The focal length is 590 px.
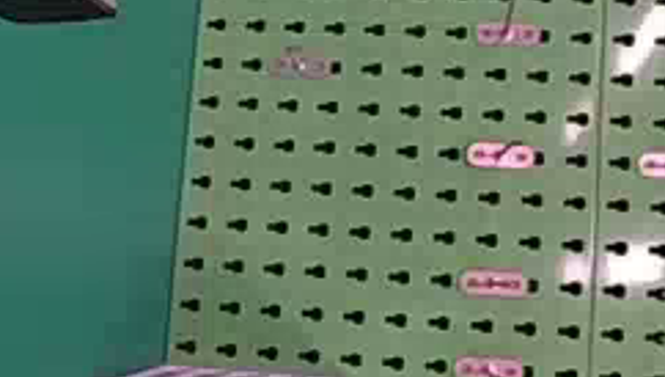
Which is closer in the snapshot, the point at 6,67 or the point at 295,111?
the point at 6,67

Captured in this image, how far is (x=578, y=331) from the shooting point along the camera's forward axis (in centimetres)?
64.9

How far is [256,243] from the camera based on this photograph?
0.731 meters

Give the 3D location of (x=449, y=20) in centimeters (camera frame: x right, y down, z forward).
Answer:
(14.5, -20.5, 73.3)

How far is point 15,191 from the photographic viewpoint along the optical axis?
0.485 meters

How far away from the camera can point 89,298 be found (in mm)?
578

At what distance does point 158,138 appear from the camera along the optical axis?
69.8 cm

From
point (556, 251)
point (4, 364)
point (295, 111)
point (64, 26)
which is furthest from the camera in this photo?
point (295, 111)

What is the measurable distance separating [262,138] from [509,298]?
1.167 feet

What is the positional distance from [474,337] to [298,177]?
0.284 metres

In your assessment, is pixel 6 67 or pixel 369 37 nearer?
pixel 6 67

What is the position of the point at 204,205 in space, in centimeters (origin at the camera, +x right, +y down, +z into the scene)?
(-15.4, 2.2, 75.0)

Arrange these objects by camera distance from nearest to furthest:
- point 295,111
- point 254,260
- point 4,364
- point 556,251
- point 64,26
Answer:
1. point 4,364
2. point 64,26
3. point 556,251
4. point 254,260
5. point 295,111

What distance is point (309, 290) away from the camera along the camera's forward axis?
2.331 ft

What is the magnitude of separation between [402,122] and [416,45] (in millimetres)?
97

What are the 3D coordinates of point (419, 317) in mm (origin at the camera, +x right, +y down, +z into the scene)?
(103, 152, 681)

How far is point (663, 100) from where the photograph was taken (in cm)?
67.0

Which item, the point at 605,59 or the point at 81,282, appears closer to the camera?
the point at 81,282

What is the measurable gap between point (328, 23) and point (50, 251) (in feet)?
1.375

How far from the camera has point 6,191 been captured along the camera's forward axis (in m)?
0.476

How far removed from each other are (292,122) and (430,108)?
16.9 centimetres

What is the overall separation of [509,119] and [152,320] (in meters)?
0.477

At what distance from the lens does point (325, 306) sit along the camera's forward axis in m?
0.703
